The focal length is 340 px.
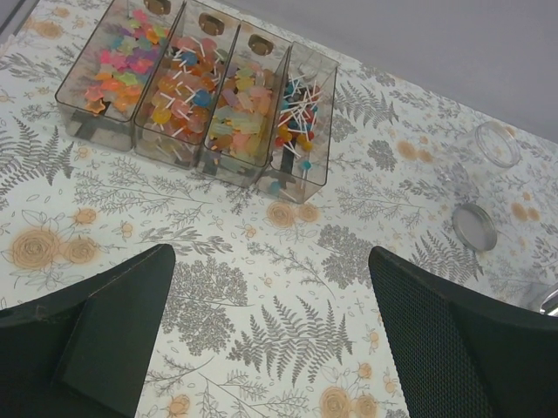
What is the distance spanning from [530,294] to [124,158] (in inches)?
26.22

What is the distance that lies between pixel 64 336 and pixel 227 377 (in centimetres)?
32.0

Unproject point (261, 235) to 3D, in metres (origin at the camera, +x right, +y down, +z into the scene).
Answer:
(-0.014, 0.030, 0.438)

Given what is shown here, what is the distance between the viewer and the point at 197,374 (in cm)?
35.0

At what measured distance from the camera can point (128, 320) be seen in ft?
0.349

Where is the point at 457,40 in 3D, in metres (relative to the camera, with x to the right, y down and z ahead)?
(0.342, -0.317, 0.624)

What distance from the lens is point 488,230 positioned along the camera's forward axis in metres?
0.593

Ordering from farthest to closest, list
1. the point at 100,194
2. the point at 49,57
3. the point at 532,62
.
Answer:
1. the point at 532,62
2. the point at 49,57
3. the point at 100,194

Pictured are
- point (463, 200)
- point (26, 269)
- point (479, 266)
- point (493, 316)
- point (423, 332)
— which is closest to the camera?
point (493, 316)

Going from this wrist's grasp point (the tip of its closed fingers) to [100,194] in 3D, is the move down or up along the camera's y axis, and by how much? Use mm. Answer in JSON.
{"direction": "up", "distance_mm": 38}

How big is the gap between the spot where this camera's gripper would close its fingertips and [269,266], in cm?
28.0

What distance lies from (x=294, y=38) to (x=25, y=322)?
652 mm

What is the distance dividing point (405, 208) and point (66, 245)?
470 mm

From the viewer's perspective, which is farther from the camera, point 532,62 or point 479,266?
point 532,62

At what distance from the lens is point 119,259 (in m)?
0.367

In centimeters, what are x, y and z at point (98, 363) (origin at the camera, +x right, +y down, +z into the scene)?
(-4.5, 4.0, 8.9)

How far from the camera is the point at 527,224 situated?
2.100 ft

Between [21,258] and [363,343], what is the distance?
394 mm

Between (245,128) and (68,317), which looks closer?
(68,317)

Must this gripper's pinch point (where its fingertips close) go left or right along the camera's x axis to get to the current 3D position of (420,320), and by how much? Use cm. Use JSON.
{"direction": "right", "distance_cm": 4.5}

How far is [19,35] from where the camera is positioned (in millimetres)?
430

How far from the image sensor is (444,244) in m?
0.544

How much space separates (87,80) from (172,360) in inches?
13.56

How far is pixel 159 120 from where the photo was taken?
42.9 cm

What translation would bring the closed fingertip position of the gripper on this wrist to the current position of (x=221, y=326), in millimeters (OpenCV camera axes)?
(-55, 109, 227)

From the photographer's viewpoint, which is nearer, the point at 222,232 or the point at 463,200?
the point at 222,232

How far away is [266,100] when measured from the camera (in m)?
0.506
